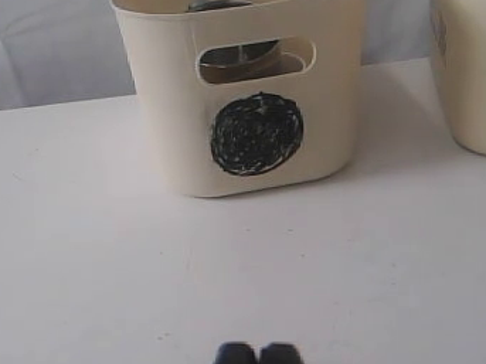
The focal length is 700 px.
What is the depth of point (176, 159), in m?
0.506
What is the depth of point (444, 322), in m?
0.389
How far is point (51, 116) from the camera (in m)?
0.688
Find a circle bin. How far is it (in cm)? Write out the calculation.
Pixel: (230, 132)
Endpoints: (133, 76), (361, 44)
Size in pixels = sqrt((361 - 133)**2 + (76 - 44)**2) = 230 px
Real size ~ 15.8 cm
Depth = focal length * real size / size in pixels = 700 * 15.8 / 230 = 48.1 cm
